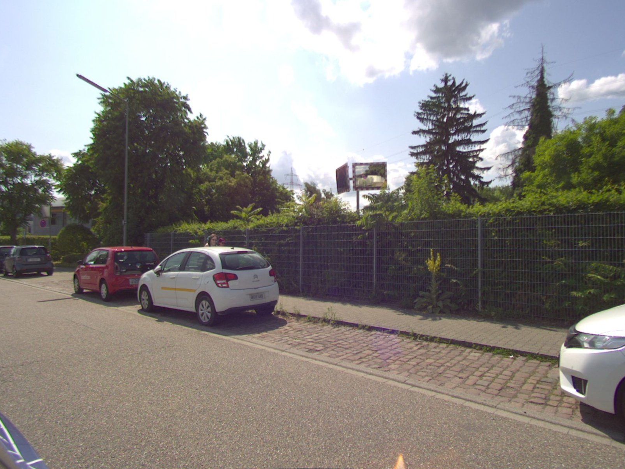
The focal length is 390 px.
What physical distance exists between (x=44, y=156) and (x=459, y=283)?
163 ft

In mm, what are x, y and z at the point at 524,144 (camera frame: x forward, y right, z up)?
(32388, 17635, 7286)

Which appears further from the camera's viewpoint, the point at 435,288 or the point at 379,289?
the point at 379,289

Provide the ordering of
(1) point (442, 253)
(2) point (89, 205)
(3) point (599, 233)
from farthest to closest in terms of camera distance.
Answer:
(2) point (89, 205) → (1) point (442, 253) → (3) point (599, 233)

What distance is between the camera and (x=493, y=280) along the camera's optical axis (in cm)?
797

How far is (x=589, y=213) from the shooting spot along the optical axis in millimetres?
7009

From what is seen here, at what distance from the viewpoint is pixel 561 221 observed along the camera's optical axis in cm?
742

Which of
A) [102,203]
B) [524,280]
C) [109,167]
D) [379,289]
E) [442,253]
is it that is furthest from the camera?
[102,203]

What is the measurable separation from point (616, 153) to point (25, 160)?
48.7 metres

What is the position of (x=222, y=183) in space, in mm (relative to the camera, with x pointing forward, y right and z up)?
(25166, -5826, 3193)

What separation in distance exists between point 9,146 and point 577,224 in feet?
163

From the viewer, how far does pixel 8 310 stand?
9.42 metres

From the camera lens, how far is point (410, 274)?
922 cm

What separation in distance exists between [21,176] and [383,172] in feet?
142

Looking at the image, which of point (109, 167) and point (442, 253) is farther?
point (109, 167)

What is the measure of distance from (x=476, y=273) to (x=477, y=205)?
146cm

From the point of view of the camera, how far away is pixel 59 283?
16.7 meters

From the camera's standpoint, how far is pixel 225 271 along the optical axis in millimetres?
7506

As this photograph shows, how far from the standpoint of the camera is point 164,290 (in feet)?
28.1

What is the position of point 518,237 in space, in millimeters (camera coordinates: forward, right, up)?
(7817, 4144, -58)

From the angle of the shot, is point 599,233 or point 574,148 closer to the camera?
point 599,233

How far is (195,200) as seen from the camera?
24.2 metres

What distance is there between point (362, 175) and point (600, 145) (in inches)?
568
